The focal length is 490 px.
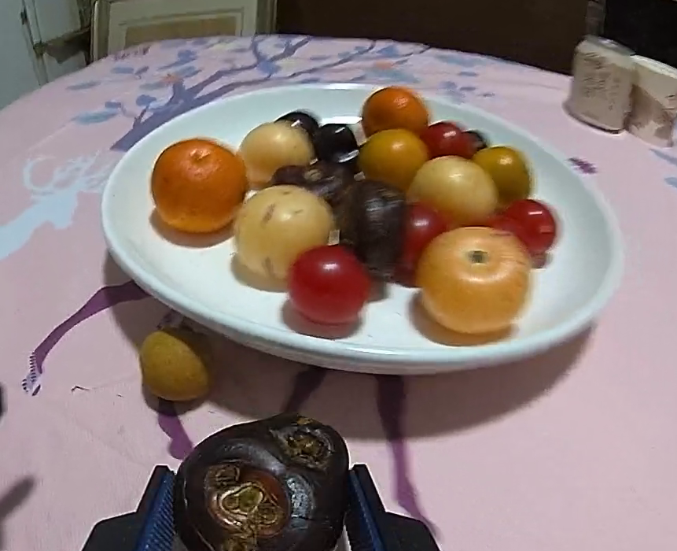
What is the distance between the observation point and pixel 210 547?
0.307 feet

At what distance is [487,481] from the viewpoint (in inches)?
5.76

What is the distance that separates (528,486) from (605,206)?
157 millimetres

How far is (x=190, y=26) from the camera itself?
1.275m

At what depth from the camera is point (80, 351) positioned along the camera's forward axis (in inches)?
7.18

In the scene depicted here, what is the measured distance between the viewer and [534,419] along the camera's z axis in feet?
0.546

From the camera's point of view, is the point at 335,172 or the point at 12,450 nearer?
the point at 12,450

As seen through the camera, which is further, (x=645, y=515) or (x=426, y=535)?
(x=645, y=515)

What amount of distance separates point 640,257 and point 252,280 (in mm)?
230

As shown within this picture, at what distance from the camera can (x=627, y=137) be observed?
17.05 inches

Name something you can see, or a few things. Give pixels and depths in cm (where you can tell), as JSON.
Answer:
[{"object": "small yellow fruit", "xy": [174, 362], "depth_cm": 15.5}, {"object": "can", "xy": [600, 80], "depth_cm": 40.6}, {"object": "dark purple mangosteen", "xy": [263, 504], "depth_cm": 9.9}, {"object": "white plate", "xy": [585, 212], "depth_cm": 23.7}, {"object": "paper cup", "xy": [661, 100]}]

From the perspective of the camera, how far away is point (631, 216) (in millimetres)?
296

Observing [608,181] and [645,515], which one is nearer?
[645,515]

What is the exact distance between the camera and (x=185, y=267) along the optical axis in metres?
0.210

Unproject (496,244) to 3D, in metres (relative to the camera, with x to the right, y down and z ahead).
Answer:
(0.060, -0.013, 0.177)

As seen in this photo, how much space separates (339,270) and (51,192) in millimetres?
233

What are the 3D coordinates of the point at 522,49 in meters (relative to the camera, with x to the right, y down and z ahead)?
(0.505, -0.616, 1.136)

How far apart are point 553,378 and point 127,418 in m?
0.168
